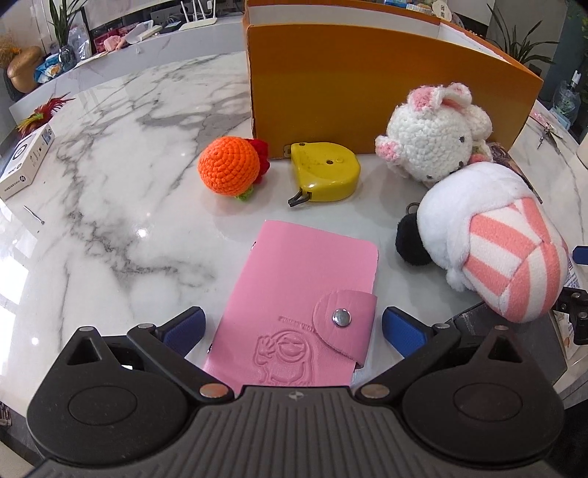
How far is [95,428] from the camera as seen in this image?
0.037m

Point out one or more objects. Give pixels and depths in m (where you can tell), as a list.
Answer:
- striped plush dog (489, 250): 0.096 m
- crocheted bunny (430, 140): 0.126 m
- white carton (26, 162)
- yellow tape measure (325, 173): 0.179 m
- pink snap wallet (301, 305): 0.131 m
- orange box (368, 92): 0.166 m

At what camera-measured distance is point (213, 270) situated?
0.524ft

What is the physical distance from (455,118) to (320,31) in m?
0.094

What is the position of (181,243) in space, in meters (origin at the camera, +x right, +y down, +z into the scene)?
(-0.074, -0.002, 0.170)

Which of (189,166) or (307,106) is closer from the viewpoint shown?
(307,106)

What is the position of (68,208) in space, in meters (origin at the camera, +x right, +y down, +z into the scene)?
(-0.211, -0.035, 0.191)

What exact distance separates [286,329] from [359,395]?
68 millimetres

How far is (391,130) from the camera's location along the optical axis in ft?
0.465

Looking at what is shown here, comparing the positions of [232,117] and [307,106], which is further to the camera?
[232,117]

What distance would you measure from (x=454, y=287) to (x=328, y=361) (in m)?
0.085

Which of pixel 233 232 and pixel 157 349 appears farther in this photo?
pixel 233 232

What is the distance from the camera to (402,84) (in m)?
0.161

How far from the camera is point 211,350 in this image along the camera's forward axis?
12.1 cm

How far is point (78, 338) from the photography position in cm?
7.1

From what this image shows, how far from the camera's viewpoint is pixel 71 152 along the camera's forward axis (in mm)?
242

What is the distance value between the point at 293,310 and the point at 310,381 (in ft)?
0.115

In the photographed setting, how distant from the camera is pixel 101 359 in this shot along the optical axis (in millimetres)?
63
